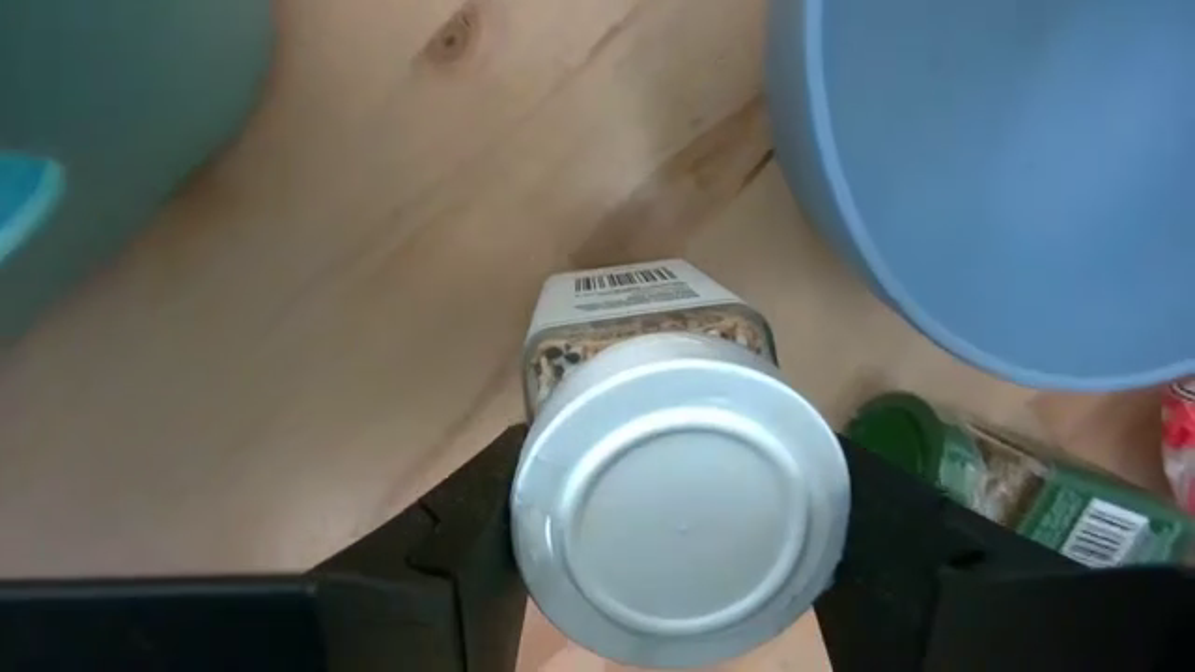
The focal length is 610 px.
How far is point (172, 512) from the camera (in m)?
0.18
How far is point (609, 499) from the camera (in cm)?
7.6
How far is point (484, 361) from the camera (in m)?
0.18
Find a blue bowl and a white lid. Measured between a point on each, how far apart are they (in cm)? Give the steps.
Blue bowl: at (984, 118), depth ≈ 17.4 cm
White lid: at (682, 493), depth ≈ 7.6 cm
Difference in the image plane ≈ 13.1 cm
Depth difference = 17.4 - 7.6 = 9.8 cm
Straight-line distance = √(difference in the image plane² + depth difference²) = √(13.1² + 9.8²) = 16.4 cm
